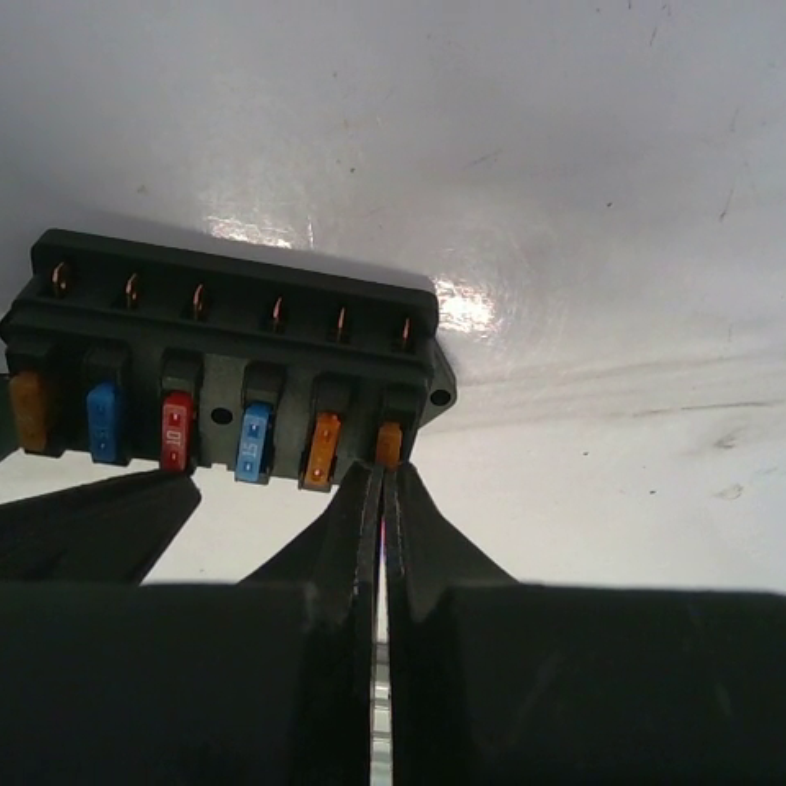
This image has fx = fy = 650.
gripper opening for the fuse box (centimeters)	4.9
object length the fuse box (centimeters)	10.6
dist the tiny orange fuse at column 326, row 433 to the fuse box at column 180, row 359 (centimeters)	3.5
